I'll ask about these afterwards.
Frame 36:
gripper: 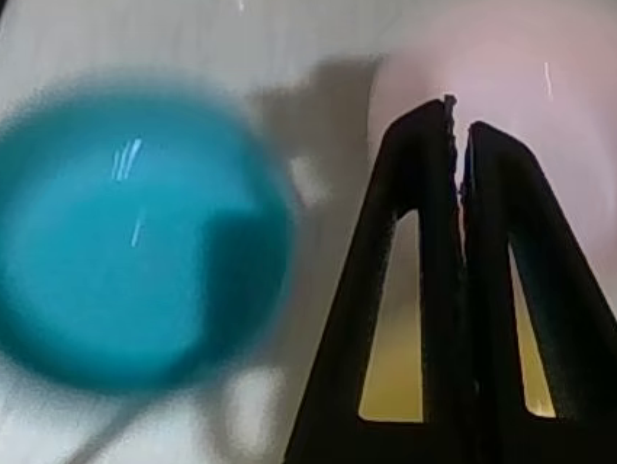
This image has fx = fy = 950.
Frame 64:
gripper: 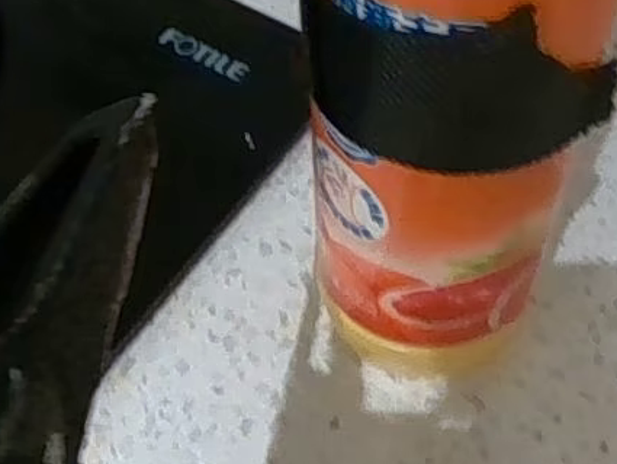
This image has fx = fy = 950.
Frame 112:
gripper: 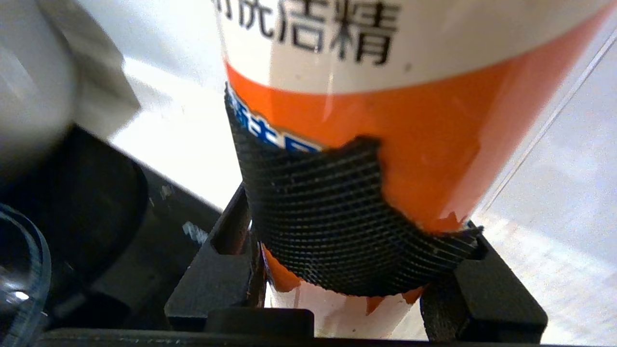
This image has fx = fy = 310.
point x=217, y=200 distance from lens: 0.254 m
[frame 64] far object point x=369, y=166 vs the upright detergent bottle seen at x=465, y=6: point x=369, y=166
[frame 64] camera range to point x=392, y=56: 0.143 m
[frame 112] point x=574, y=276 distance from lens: 0.190 m
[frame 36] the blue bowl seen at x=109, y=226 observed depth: 0.322 m
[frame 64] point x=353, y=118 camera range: 0.158 m
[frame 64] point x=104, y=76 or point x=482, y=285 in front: point x=482, y=285
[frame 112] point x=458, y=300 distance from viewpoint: 0.079 m
